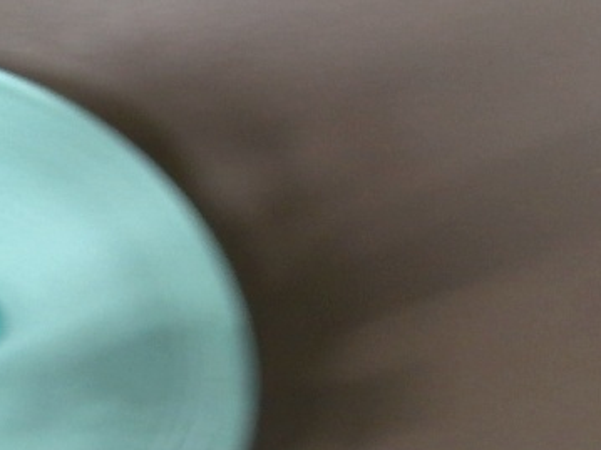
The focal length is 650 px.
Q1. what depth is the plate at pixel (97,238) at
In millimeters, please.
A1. 191 mm

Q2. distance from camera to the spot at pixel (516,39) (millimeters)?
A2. 202 mm

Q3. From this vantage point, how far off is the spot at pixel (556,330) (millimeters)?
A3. 231 mm

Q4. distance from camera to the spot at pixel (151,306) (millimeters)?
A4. 197 mm

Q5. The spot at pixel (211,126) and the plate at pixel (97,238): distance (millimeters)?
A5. 48 mm

